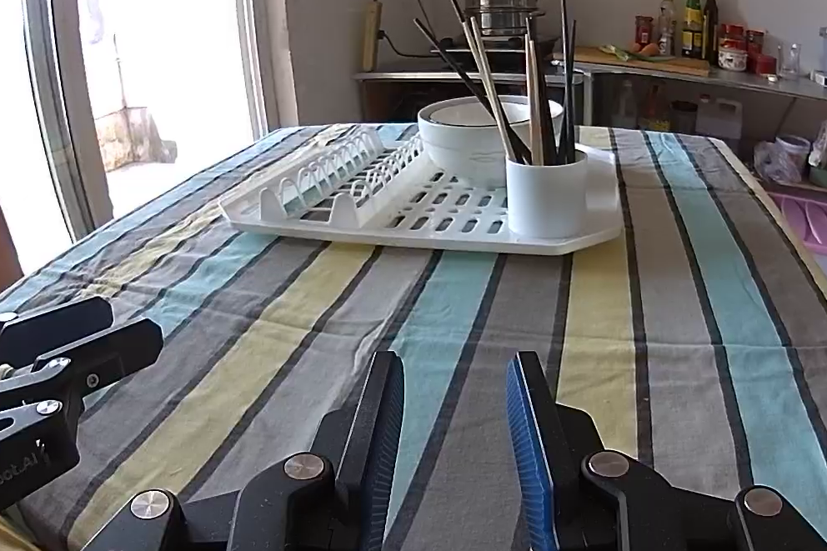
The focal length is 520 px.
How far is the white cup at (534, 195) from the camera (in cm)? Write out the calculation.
Physical size ~ 6.3 cm
Opposite edges: (507, 195), (585, 195)
Size in the image = 585 - 507 = 78 px
Depth = focal length * physical size / size in the image = 520 * 6.3 / 78 = 42.0 cm
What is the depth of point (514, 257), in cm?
40.4
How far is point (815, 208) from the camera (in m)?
1.35
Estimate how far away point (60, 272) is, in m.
0.41
